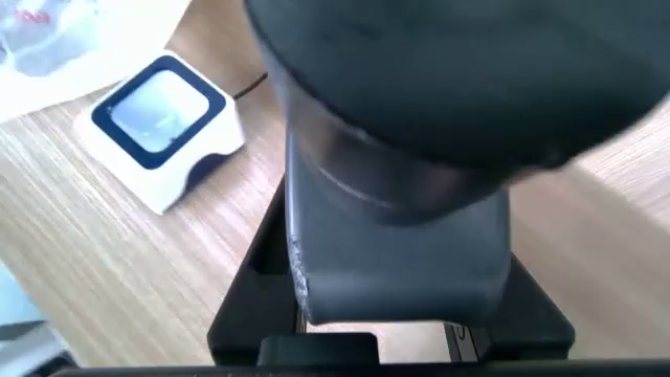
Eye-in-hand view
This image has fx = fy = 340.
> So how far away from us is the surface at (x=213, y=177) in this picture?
33.0 centimeters.
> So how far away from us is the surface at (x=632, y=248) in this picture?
34.1 centimeters.
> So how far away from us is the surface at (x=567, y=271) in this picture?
32.3 centimeters.
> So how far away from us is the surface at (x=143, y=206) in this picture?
30.8 centimeters.
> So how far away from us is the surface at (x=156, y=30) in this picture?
35.9 centimeters.
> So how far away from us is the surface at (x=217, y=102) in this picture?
29.8 centimeters.
